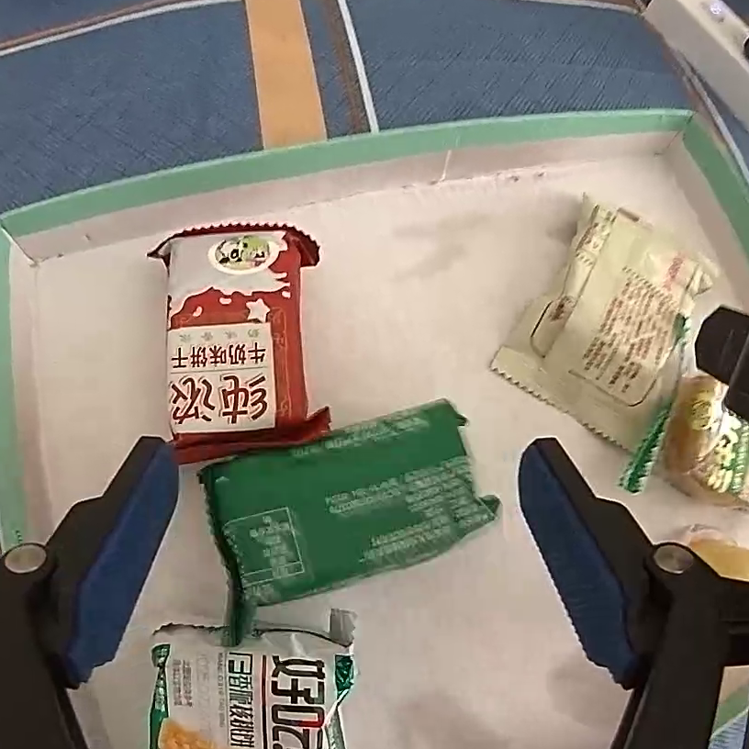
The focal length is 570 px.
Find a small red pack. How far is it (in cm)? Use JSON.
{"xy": [237, 363], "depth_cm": 15.7}
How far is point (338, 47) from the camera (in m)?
0.239
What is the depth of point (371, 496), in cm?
14.5
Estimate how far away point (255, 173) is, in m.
0.186
